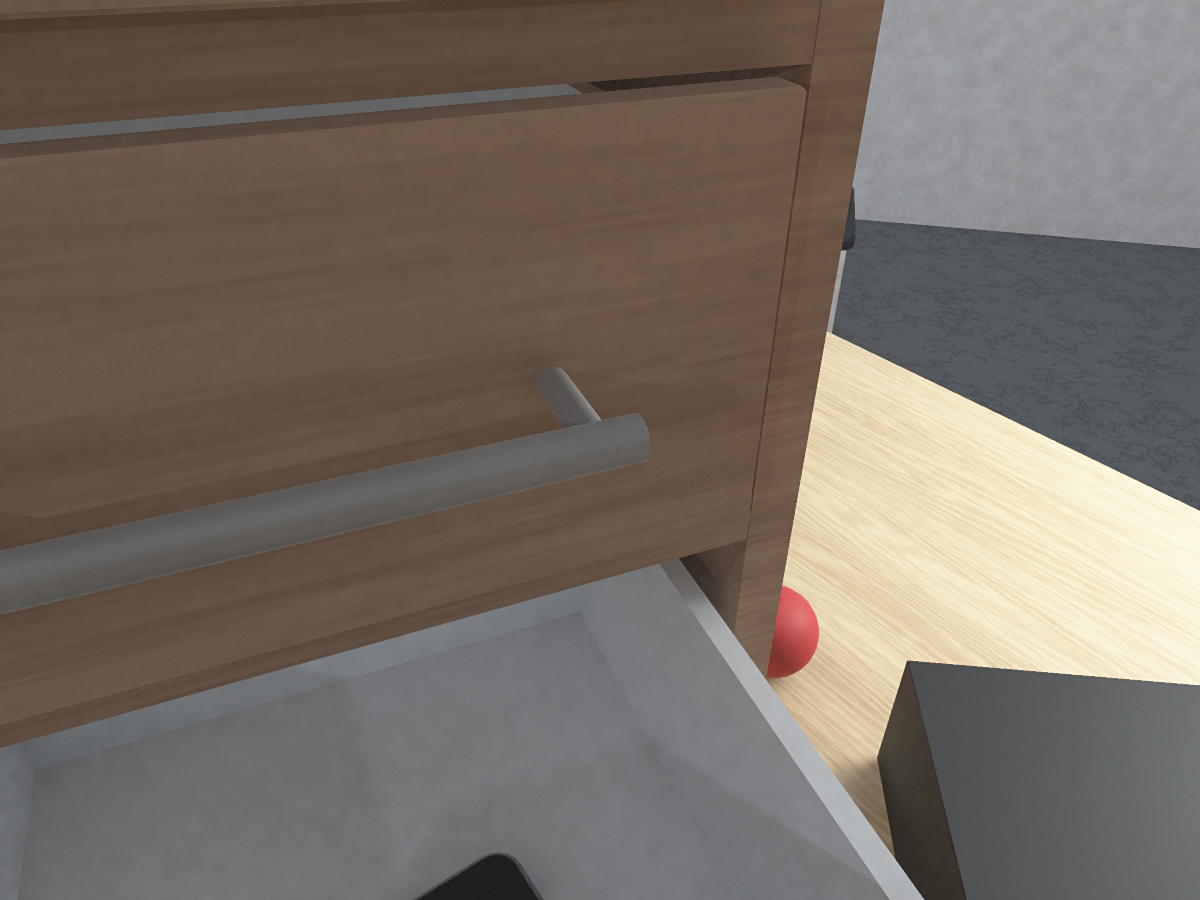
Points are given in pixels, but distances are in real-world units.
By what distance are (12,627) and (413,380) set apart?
10.3cm

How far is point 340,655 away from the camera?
390 mm

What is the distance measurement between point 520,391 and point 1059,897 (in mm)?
366

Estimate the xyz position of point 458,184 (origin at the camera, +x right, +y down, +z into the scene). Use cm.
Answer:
(-2.9, -5.4, 17.5)

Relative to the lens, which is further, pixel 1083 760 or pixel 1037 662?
pixel 1037 662

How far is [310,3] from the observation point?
14.9 cm

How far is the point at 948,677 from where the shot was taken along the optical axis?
1.632 feet

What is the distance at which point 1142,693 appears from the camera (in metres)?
0.489

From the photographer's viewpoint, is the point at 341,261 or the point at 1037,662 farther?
the point at 1037,662

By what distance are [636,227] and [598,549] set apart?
0.094 meters

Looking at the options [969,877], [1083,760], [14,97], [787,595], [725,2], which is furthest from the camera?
[787,595]

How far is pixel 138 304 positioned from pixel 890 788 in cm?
50.5

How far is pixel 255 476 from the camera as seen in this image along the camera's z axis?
193 mm

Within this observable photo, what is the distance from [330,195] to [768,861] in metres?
0.241

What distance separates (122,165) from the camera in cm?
15.1

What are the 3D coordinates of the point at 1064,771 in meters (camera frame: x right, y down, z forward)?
(0.240, 0.166, 0.447)

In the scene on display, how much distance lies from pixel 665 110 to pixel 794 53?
1.62 inches

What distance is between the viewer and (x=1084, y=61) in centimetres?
286.3

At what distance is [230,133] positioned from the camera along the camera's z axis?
0.519 feet

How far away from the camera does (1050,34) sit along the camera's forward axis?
2843 millimetres

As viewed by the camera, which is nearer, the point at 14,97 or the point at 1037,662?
the point at 14,97

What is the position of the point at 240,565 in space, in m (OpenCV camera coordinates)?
(-0.085, 0.027, 0.204)

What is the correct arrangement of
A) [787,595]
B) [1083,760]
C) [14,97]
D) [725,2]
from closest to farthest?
[14,97] < [725,2] < [1083,760] < [787,595]
